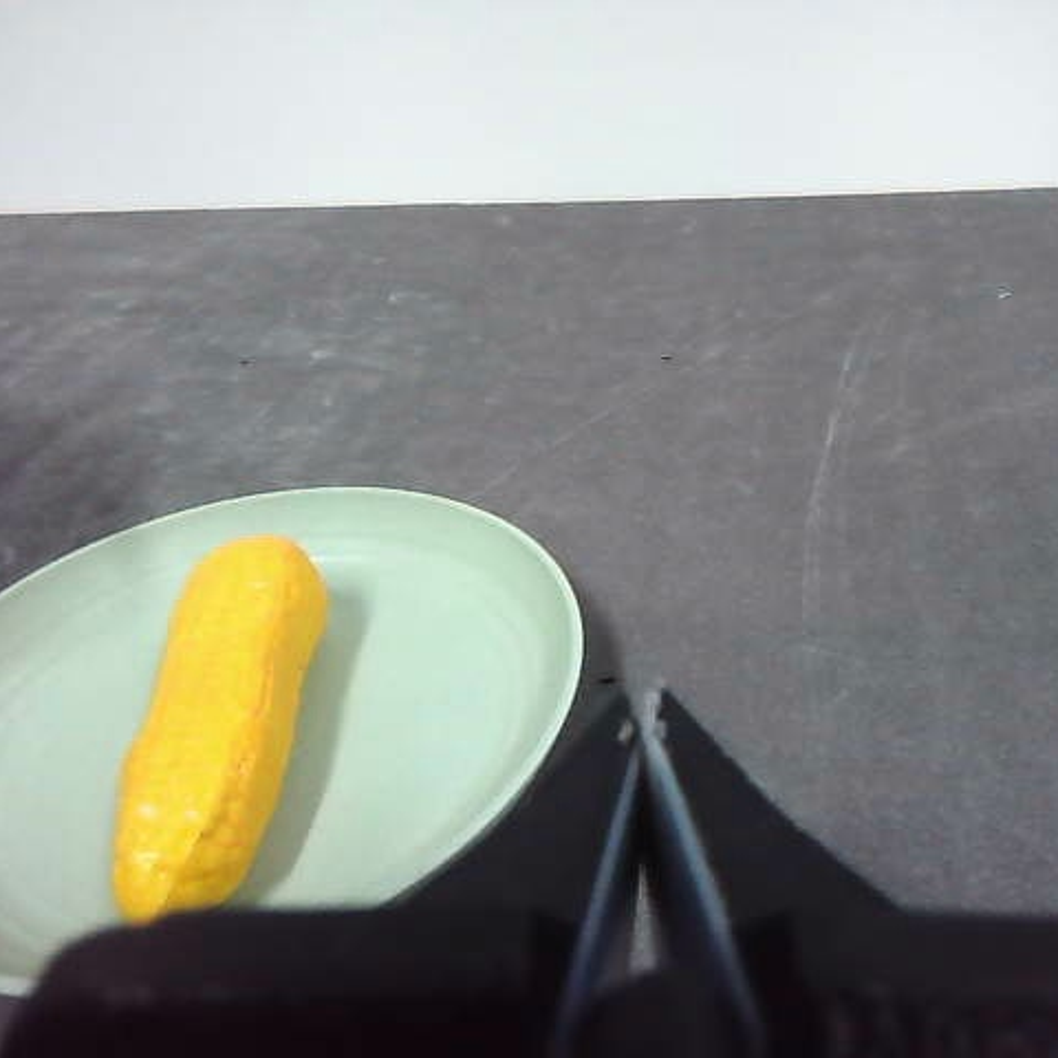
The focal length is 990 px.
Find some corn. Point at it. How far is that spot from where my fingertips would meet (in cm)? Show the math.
Where the fingertips would meet: at (642, 717), depth: about 13.4 cm
Corn: at (219, 715), depth: about 25.7 cm
Forward = object depth - fingertip depth = 25.7 - 13.4 = 12.3 cm
Right of the fingertips: about -10.9 cm
Down from the fingertips: about 2.3 cm
Total distance = sqrt(forward^2 + right^2 + down^2) = sqrt(12.3^2 + (-10.9)^2 + 2.3^2) = 16.6 cm
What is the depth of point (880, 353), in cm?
50.9
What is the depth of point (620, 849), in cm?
10.2
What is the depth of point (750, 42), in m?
0.69
